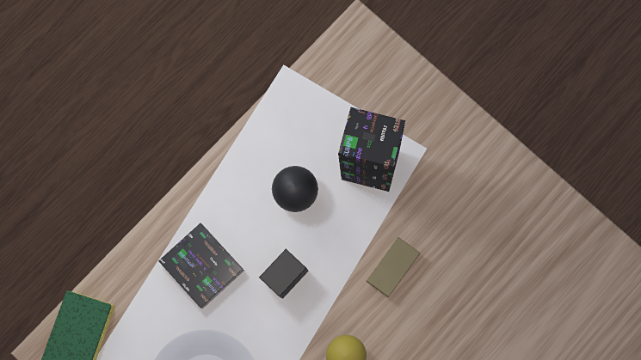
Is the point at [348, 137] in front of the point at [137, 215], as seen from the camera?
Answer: Yes.
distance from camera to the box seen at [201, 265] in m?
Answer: 1.34 m.
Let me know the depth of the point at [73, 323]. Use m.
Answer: 1.33 m.
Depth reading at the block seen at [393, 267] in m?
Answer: 1.32 m.
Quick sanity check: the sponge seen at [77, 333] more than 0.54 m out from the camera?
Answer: Yes.
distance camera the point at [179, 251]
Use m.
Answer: 1.34 m.
